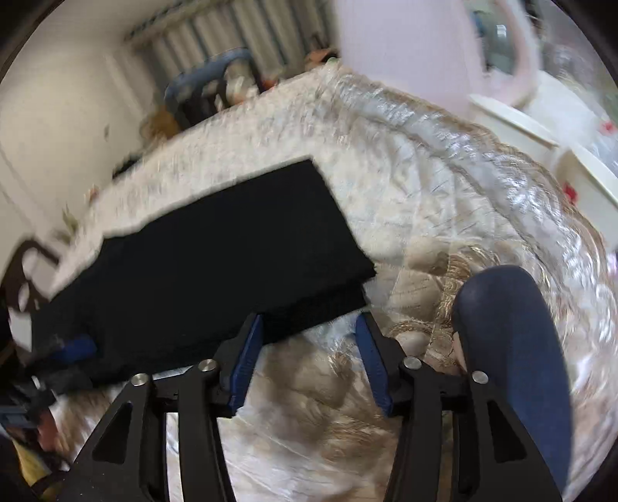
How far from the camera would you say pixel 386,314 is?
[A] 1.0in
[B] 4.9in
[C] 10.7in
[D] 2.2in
B
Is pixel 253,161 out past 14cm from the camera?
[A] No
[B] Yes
B
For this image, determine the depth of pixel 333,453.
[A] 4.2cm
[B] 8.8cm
B
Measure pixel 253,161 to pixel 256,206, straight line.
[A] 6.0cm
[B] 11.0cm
B
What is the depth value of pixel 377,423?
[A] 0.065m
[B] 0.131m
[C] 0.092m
C
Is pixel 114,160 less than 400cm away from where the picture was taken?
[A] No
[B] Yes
B
